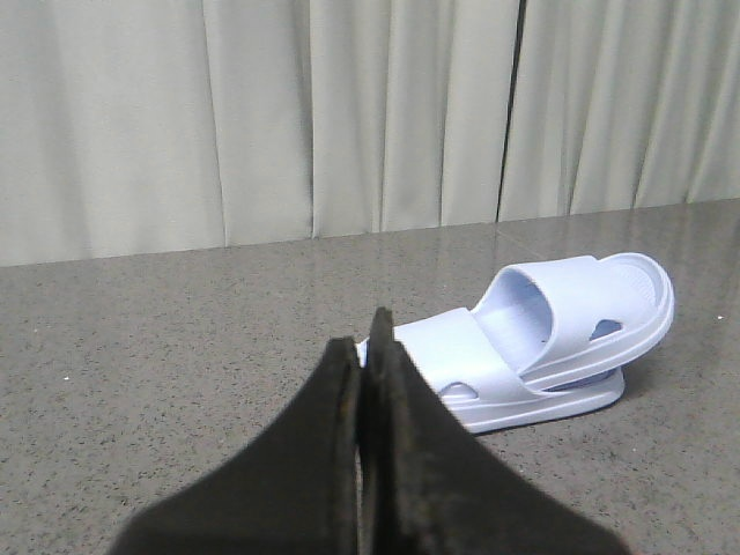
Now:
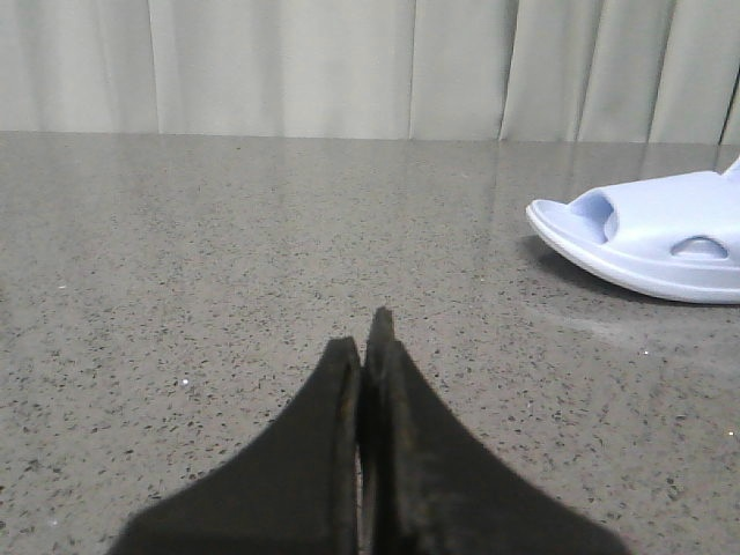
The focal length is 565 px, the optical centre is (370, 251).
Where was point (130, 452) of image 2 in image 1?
out of view
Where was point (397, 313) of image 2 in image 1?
hidden
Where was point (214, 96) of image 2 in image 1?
[4, 226]
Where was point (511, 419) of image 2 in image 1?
out of view
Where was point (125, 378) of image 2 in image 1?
out of view
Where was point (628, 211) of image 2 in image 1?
hidden
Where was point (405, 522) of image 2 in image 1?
on the gripper
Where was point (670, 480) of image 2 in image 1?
out of view
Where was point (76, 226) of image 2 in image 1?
out of view
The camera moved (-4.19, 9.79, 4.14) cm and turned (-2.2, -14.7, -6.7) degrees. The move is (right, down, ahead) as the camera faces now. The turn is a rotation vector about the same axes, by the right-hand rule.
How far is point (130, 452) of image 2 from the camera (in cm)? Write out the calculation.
Same point in image 1: out of view, so can't triangulate
Depth by eye ≈ 21.8 cm
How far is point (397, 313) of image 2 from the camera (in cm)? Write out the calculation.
Same point in image 1: hidden, so can't triangulate
Depth by eye ≈ 32.1 cm
